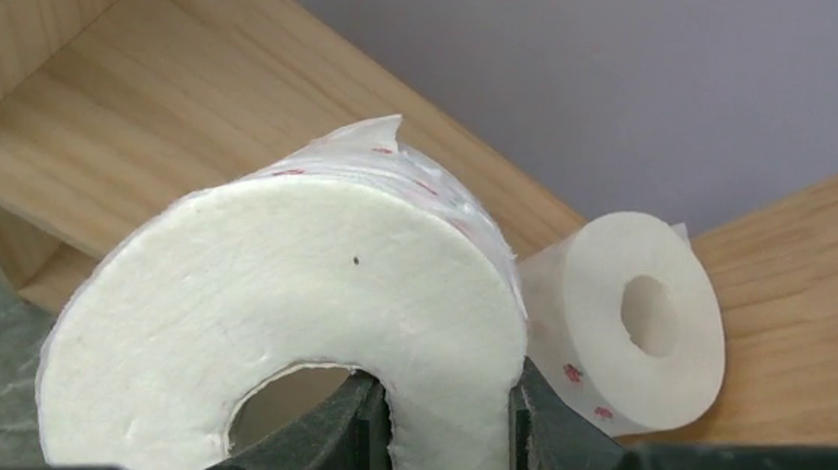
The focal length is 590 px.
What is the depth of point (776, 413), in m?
0.272
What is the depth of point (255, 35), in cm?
35.4
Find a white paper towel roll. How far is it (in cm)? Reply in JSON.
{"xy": [621, 302], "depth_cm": 29.6}
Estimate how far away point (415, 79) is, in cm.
54.9
